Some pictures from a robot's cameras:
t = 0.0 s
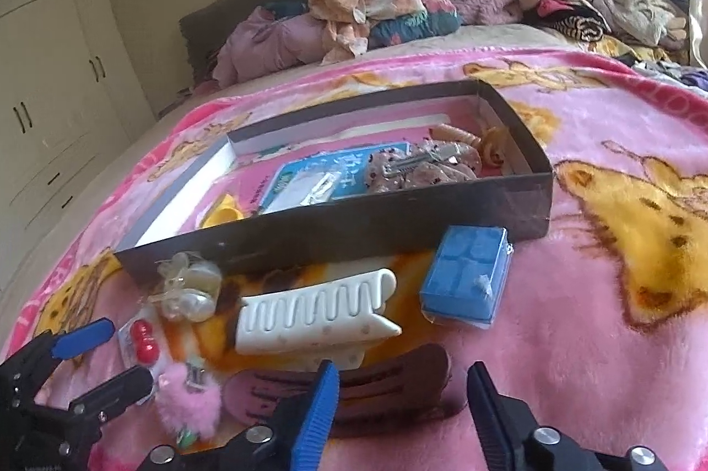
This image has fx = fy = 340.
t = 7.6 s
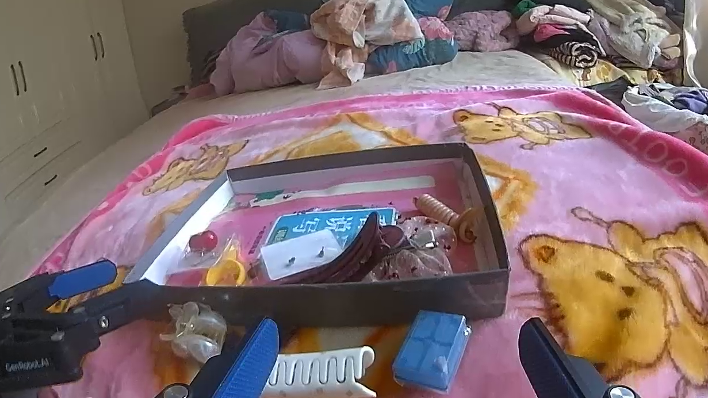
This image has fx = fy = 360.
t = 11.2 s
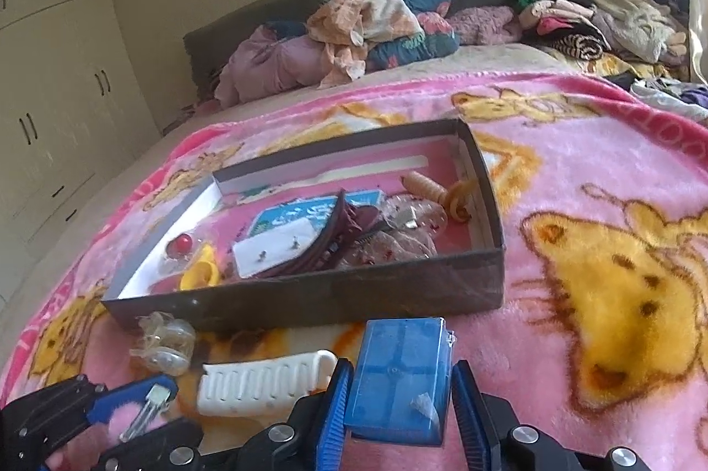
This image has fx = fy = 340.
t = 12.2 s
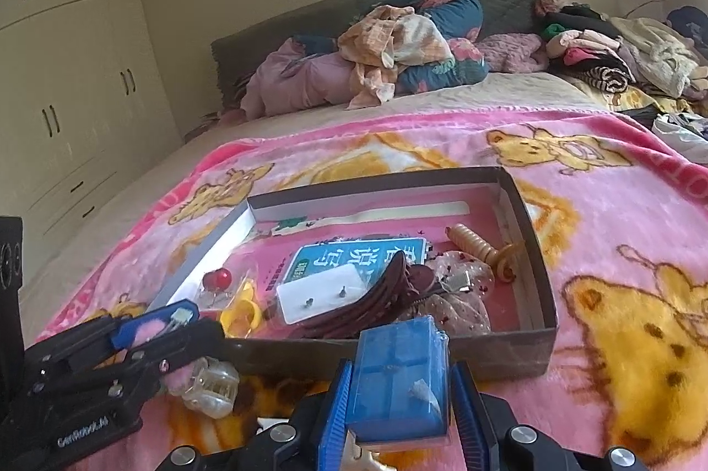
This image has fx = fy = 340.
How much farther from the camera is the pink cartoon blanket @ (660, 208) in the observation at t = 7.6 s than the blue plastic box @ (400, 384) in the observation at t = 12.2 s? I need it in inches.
7.2

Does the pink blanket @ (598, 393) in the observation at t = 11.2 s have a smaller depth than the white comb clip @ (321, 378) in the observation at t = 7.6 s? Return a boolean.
True

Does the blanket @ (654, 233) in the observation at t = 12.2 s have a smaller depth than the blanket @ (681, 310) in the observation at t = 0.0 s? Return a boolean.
False

